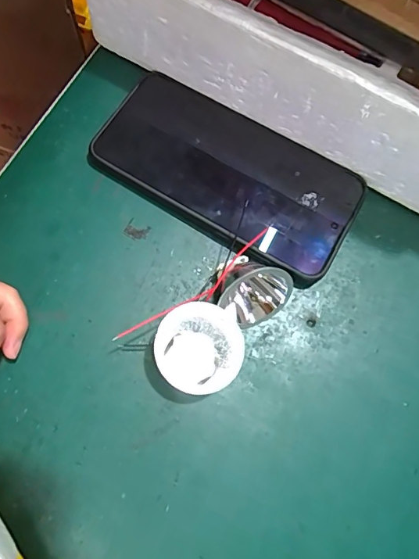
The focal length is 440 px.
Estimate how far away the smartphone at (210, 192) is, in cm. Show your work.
Edge pixels: (115, 112), (343, 240)
True size across the line of sight ~ 16.8 cm
Size in pixels = sqrt((343 - 115)**2 + (240 - 112)**2) = 261 px
Depth = focal length * true size / size in pixels = 440 * 16.8 / 261 = 28.3 cm
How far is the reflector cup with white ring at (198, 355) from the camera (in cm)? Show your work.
Edge pixels: (198, 301), (198, 398)
True size across the line of sight ~ 5.2 cm
Size in pixels = 398 - 301 = 97 px
Depth = focal length * true size / size in pixels = 440 * 5.2 / 97 = 23.6 cm
